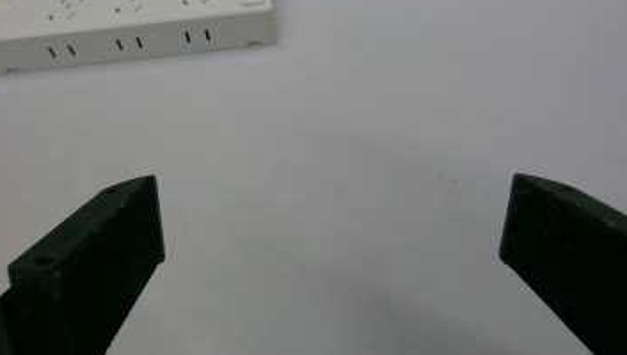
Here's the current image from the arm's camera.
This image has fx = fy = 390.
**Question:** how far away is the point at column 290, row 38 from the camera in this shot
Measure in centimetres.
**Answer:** 25.1 cm

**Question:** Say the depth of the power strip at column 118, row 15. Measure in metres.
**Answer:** 0.235 m

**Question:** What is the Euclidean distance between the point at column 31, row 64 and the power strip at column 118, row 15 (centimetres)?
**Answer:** 6.6 cm

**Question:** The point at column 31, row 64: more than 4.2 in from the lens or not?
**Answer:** yes

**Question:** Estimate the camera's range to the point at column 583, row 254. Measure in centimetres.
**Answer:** 7.6 cm

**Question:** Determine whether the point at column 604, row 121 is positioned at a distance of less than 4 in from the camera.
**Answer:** no

